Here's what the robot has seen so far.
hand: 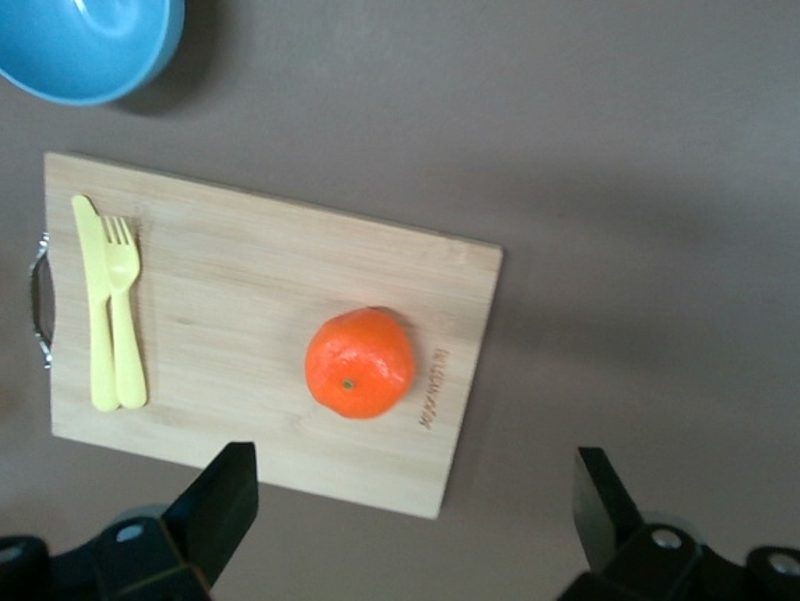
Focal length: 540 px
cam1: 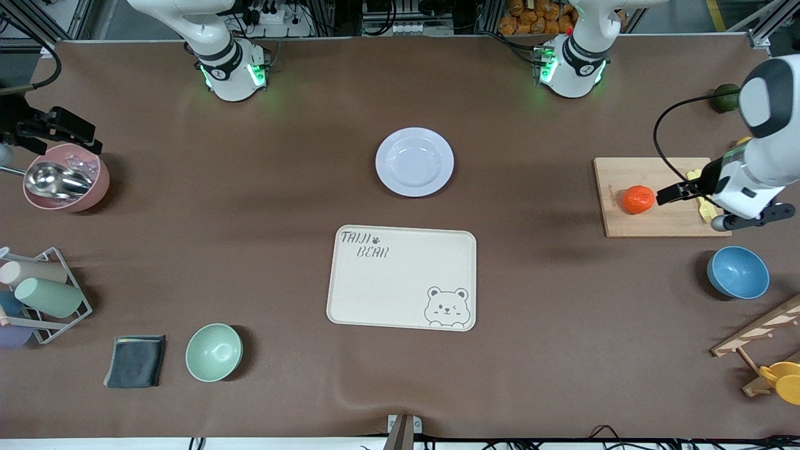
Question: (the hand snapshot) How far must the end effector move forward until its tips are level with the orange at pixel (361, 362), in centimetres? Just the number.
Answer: 18.6

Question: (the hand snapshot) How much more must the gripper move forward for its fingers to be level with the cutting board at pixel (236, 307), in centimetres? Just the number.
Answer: 23.8

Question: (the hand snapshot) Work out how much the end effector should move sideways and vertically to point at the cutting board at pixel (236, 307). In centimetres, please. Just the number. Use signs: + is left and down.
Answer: [14.9, -1.5]

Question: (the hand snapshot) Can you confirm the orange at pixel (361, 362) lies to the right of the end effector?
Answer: nope

